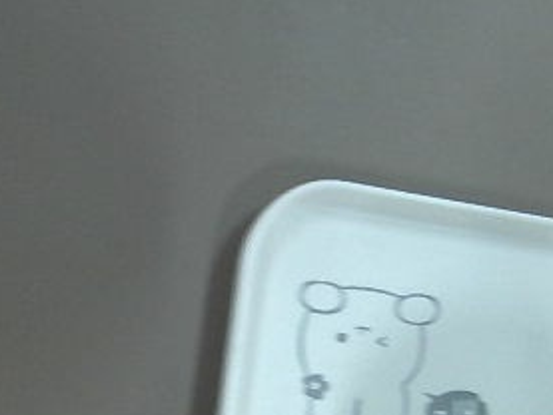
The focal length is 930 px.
Tell me how far it is between the spot at pixel (152, 304) and the spot at pixel (340, 240).
1. 0.11m
2. 0.05m
3. 0.08m
4. 0.03m
Answer: 3
What distance is the spot at pixel (366, 76) from the camera at?
1. 0.17m
2. 0.08m
3. 0.36m
Answer: 3
distance camera the spot at pixel (152, 304)
1. 0.09m
2. 0.32m
3. 0.17m
4. 0.60m
Answer: 2
depth of the spot at pixel (104, 60)
1. 0.53m
2. 0.32m
3. 0.87m
Answer: 2
How far is the spot at pixel (306, 168) from where the picture was taken?
1. 0.49m
2. 0.69m
3. 0.35m
Answer: 3
Distance of the spot at pixel (260, 276) relative to the spot at pixel (366, 76)?
1. 0.09m
2. 0.14m
Answer: 1
What's the depth to the spot at pixel (340, 240)?
1. 0.71m
2. 0.35m
3. 2.90m
4. 1.43m
Answer: 2
Find the real distance, not the image one, between the spot at pixel (152, 156) and the spot at pixel (306, 168).
1. 0.10m
2. 0.06m
Answer: 2
